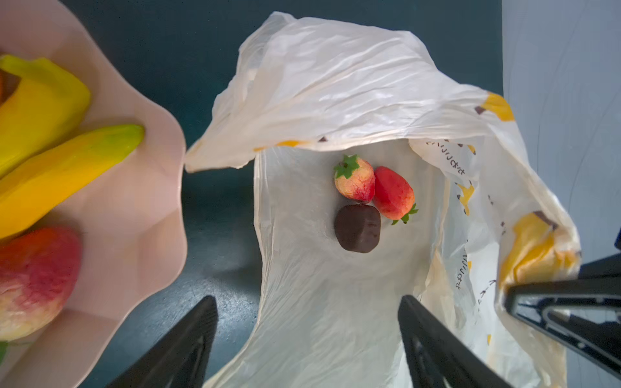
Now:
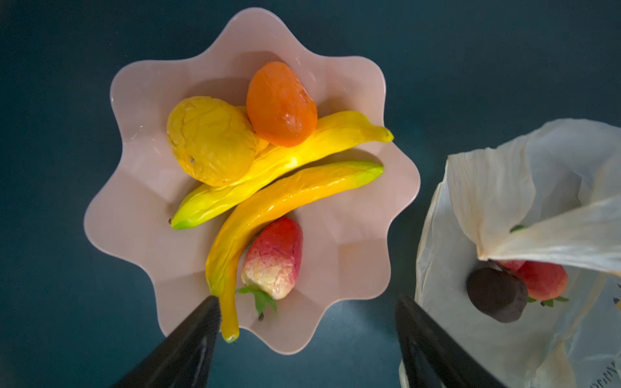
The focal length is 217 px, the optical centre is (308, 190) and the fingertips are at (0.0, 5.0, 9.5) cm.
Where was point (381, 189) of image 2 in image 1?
[156, 153]
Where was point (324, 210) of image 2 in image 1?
[110, 201]
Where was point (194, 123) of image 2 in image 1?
out of view
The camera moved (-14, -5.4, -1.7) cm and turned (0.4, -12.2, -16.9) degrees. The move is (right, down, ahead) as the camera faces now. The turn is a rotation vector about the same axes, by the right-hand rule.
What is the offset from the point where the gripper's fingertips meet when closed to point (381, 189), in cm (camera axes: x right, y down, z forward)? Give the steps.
Match in image 1: (156, 153)
Lens distortion: small
Without the rotation = (156, 153) rotated by (-0.4, 12.2, 16.9) degrees = (231, 127)
Shift in x = 231 − 381 = -150 px
Pixels from centre = 231 − 308 = -77 px
Depth = (focal length × move right − pixels from centre × move ahead) ÷ shift = (217 × (-14) − (-77) × (-1.7)) ÷ (-150) = (-3038 − 130.9) ÷ (-150) = -3168.9 ÷ (-150) = 21.1 cm
Right of the camera = (x − centre x) × depth ÷ focal length = (381 − 308) × 21.1 ÷ 217 = 7.1 cm
Down from the camera = (y − centre y) × depth ÷ focal length = (189 − 190) × 21.1 ÷ 217 = -0.1 cm
From the fingertips = (right, down, depth) − fingertips = (7.1, -0.1, 21.1) − (0.0, 5.0, 9.5) = (7.1, -5.1, 11.6) cm
Between the fingers? no
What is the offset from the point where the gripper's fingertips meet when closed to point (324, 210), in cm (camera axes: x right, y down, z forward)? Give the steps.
Match in image 1: (110, 201)
Lens distortion: small
Without the rotation = (110, 201) rotated by (-0.4, 12.2, 16.9) degrees = (186, 157)
Shift in x = 186 − 324 = -138 px
Pixels from centre = 186 − 308 = -122 px
Depth = (focal length × move right − pixels from centre × move ahead) ÷ shift = (217 × (-14) − (-122) × (-1.7)) ÷ (-138) = (-3038 − 207.4) ÷ (-138) = -3245.4 ÷ (-138) = 23.5 cm
Right of the camera = (x − centre x) × depth ÷ focal length = (324 − 308) × 23.5 ÷ 217 = 1.7 cm
Down from the camera = (y − centre y) × depth ÷ focal length = (210 − 190) × 23.5 ÷ 217 = 2.2 cm
From the fingertips = (right, down, depth) − fingertips = (1.7, 2.2, 23.5) − (0.0, 5.0, 9.5) = (1.7, -2.8, 14.0) cm
Between the fingers? no
